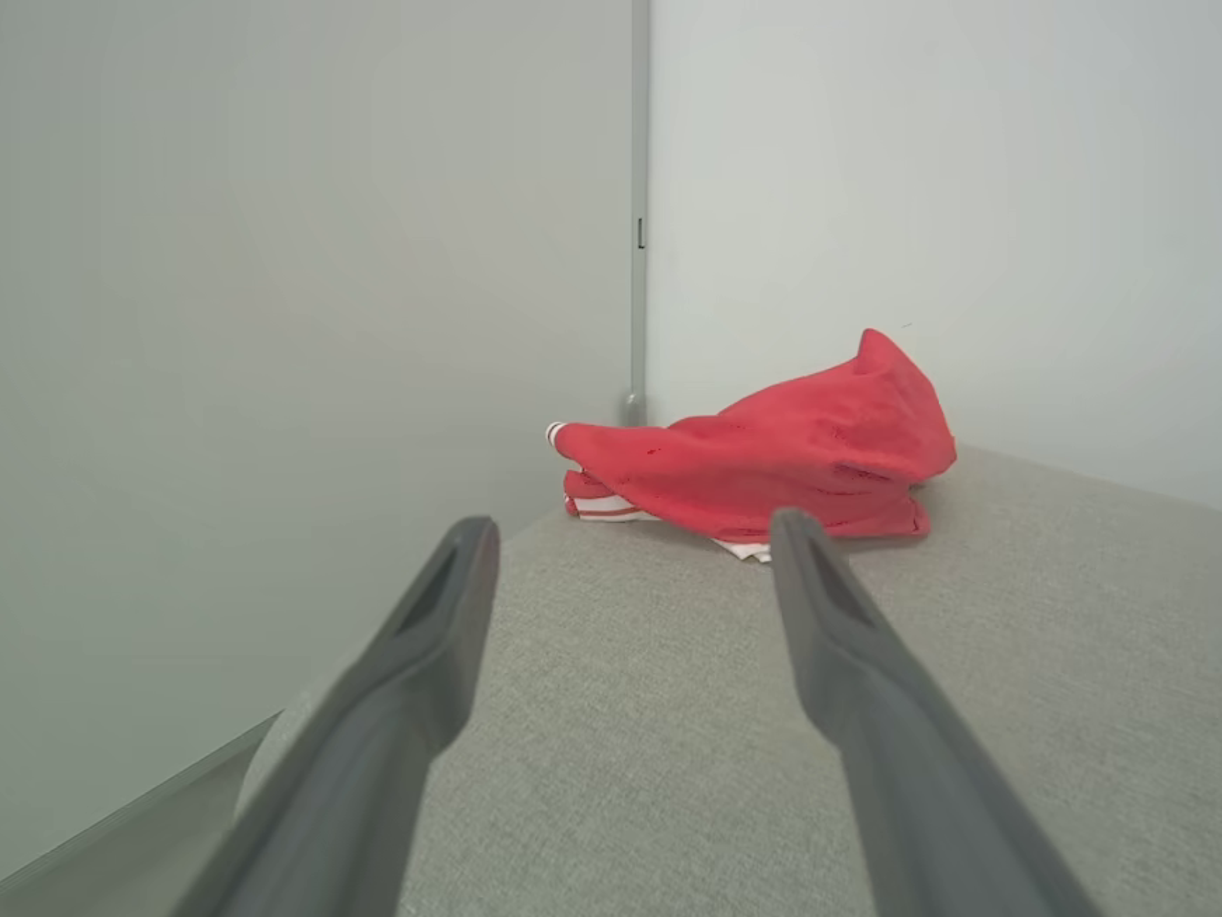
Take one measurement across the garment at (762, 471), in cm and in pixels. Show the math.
Actual span ≈ 21.1 cm
Edges: (601, 521), (943, 417)
Span in pixels = √((943 - 601)² + (521 - 417)²) = 357 px
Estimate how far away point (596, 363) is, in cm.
84.9
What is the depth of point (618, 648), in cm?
33.1
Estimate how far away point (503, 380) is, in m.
0.717
